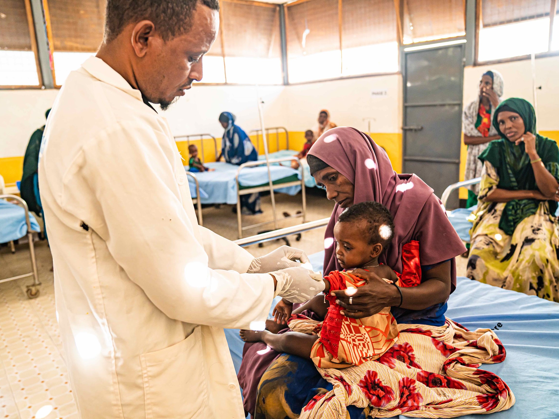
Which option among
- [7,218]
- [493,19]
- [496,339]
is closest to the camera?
[496,339]

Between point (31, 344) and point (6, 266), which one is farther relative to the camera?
point (6, 266)

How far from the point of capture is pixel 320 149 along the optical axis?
1.75m

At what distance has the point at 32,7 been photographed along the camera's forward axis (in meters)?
5.86

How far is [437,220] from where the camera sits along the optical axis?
1.63 meters

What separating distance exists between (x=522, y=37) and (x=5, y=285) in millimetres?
7115

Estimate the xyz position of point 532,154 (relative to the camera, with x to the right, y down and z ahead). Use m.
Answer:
(1.79, -0.39, 2.90)

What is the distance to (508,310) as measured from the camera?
7.11ft

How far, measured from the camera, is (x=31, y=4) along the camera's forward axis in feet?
19.2

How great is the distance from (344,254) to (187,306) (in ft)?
2.72

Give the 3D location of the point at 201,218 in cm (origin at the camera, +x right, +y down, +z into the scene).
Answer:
(-95, 11, 489)

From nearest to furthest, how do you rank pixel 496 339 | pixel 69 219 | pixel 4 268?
pixel 69 219
pixel 496 339
pixel 4 268

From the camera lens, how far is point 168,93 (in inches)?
40.7

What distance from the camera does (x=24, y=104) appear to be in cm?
591

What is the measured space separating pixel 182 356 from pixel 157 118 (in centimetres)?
61

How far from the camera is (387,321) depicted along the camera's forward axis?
155 centimetres

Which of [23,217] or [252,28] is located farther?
[252,28]

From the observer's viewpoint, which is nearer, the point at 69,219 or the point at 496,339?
the point at 69,219

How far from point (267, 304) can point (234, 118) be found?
20.2 feet

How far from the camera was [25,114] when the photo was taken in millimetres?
5924

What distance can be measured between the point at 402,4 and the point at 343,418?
7.07m

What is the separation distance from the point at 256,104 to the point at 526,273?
6729 mm

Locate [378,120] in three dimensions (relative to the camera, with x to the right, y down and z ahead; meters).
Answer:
(1.80, -1.61, 7.43)
